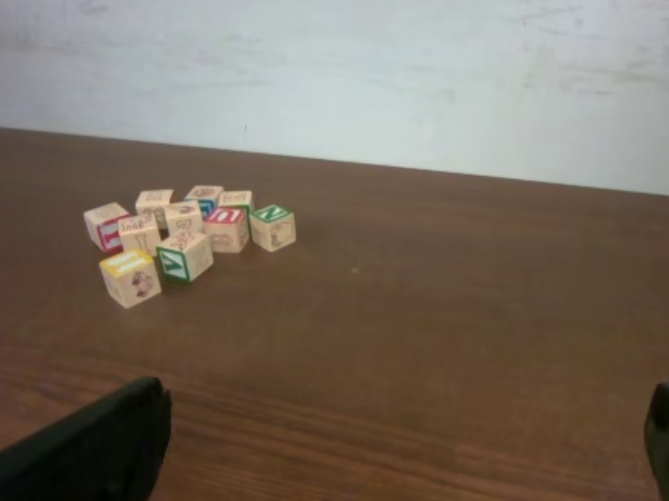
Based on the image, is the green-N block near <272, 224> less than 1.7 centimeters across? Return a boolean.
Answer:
False
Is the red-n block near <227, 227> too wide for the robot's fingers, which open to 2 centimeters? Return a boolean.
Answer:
True
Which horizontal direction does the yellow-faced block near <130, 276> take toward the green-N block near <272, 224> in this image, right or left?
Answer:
right
